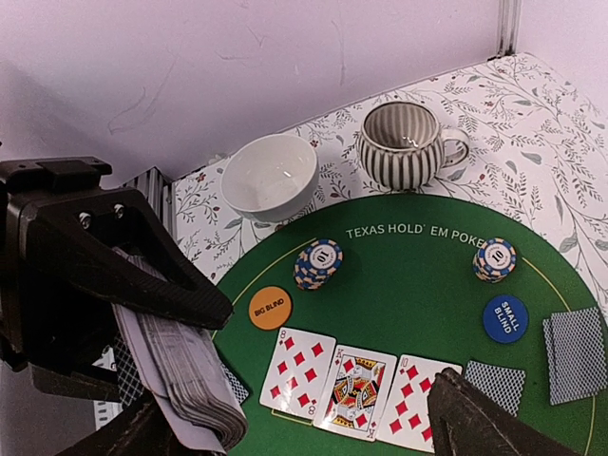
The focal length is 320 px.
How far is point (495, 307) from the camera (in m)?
0.273
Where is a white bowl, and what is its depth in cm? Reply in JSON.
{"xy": [271, 178], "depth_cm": 40.7}
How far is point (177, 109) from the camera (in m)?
0.473
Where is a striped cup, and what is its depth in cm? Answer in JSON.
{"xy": [402, 140], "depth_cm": 38.4}
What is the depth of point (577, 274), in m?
0.261
